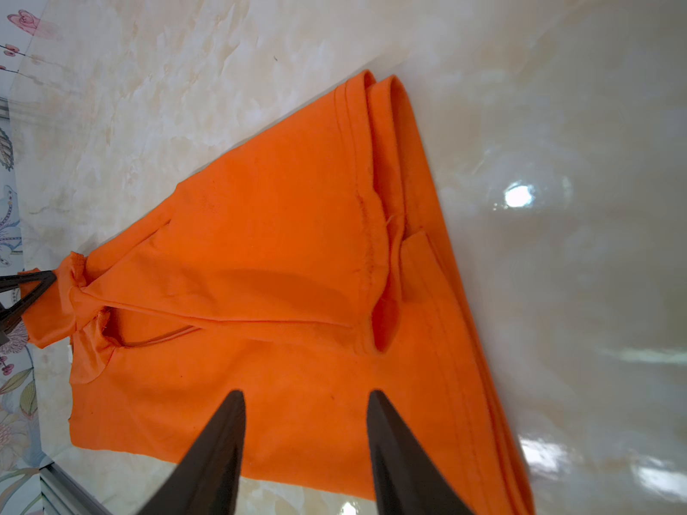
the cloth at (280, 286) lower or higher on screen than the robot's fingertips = higher
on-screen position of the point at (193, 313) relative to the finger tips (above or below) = above
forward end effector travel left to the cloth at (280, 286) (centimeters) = 8.6
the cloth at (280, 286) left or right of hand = left
